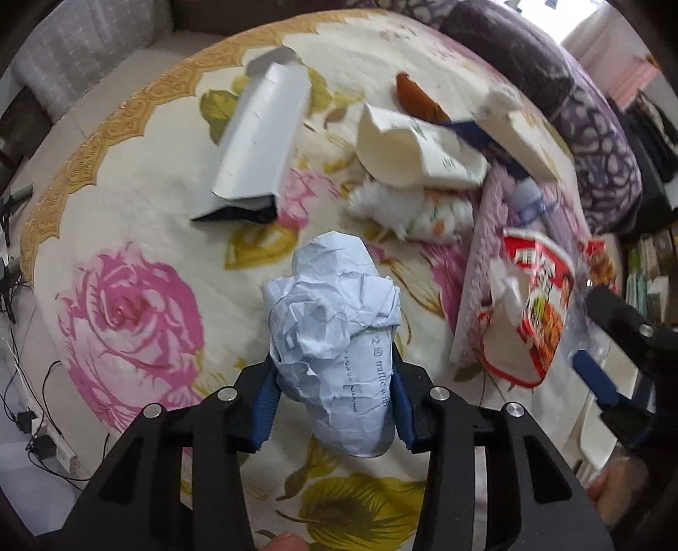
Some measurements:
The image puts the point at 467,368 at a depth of 0.158 m.
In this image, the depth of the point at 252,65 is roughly 0.160 m.
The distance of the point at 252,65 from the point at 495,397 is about 0.336 m.
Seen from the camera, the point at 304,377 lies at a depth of 0.086 m.
